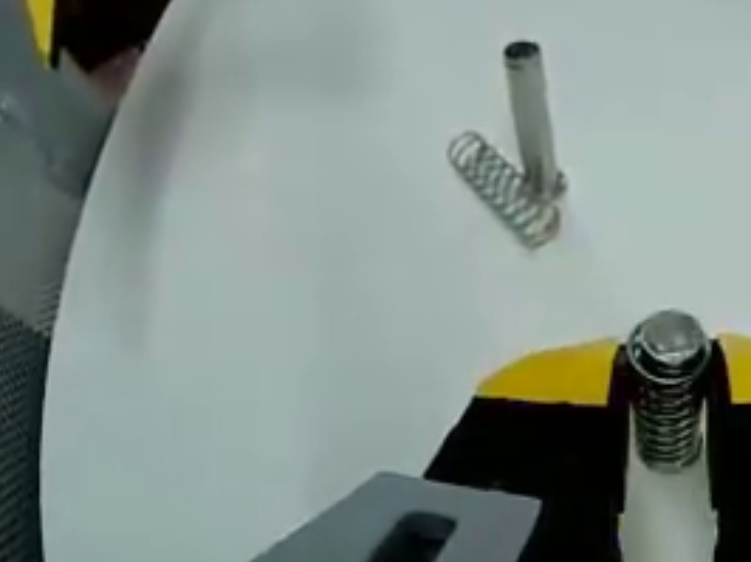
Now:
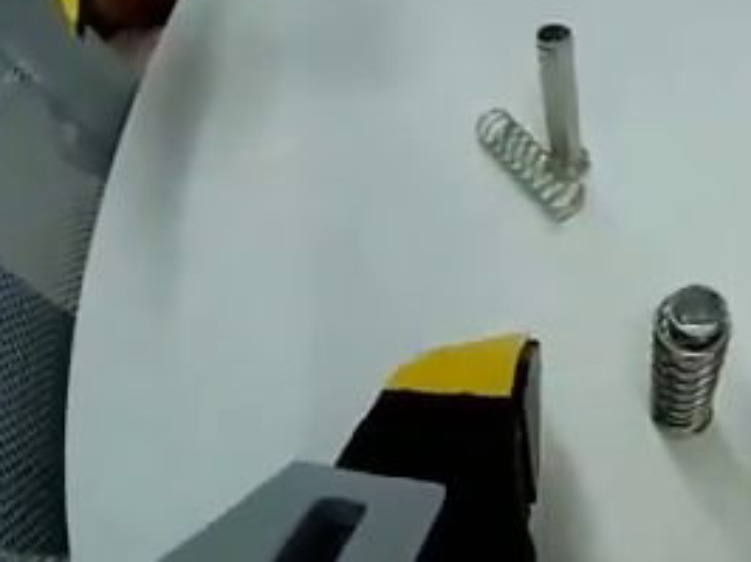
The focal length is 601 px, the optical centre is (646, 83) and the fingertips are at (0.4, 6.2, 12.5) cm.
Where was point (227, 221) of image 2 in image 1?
[201, 248]
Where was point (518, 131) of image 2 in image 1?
[490, 154]
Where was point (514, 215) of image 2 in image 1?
[489, 241]
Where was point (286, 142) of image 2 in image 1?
[261, 166]
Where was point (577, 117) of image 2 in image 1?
[550, 138]
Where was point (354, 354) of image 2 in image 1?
[339, 385]
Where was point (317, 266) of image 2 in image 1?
[292, 294]
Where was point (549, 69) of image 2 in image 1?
[518, 87]
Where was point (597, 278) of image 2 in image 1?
[572, 304]
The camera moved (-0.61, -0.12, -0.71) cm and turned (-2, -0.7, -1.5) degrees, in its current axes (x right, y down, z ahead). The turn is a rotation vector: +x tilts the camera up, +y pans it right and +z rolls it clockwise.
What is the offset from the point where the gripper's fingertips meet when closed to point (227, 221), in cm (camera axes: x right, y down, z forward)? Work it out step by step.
In image 1: (201, 248)
Lens distortion: too large to triangulate
Estimated depth: about 18.9 cm
Right of the camera: about -16.4 cm
Down from the camera: about 5.4 cm
Offset = (right, down, depth) - fingertips = (-16.4, 5.4, 18.9) - (0.4, 6.2, 12.5) = (-16.8, -0.8, 6.4) cm
Between the fingers? no
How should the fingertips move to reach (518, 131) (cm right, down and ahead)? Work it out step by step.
In image 1: (490, 154)
Lens distortion: too large to triangulate
Estimated depth: about 22.5 cm
Right of the camera = (x - centre x) * depth / focal length = (518 - 646) * 22.5 / 601 = -4.8 cm
Down from the camera = (y - centre y) * depth / focal length = (131 - 83) * 22.5 / 601 = 1.8 cm
Offset = (right, down, depth) - fingertips = (-4.8, 1.8, 22.5) - (0.4, 6.2, 12.5) = (-5.2, -4.4, 10.0) cm
Between the fingers? no
